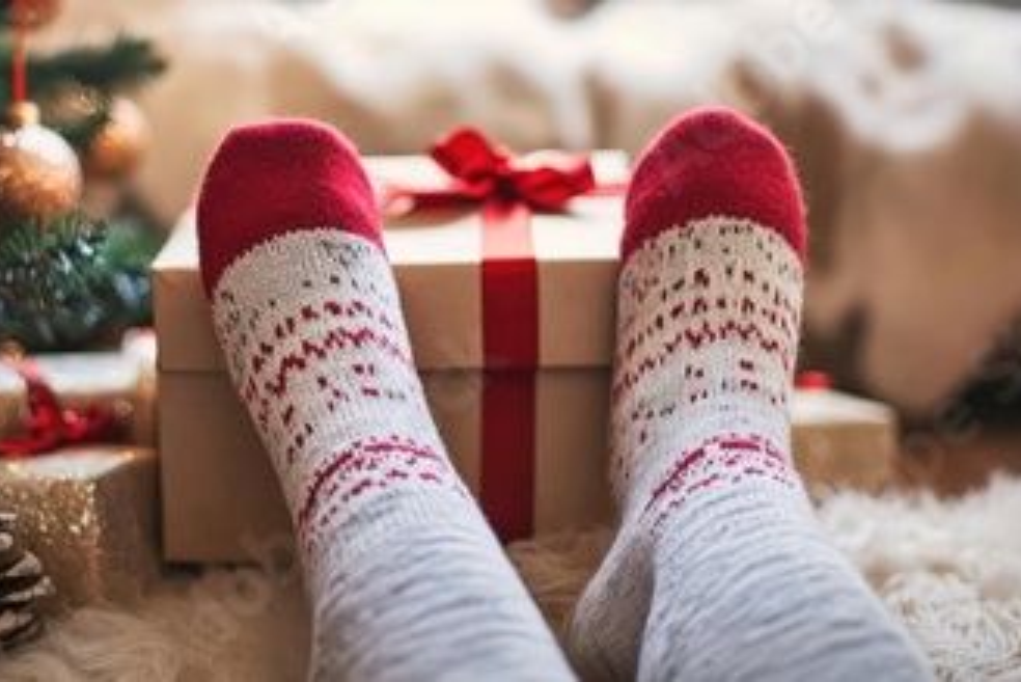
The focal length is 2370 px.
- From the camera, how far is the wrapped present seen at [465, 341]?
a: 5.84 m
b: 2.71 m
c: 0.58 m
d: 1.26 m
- d
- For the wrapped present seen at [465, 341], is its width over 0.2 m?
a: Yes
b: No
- a
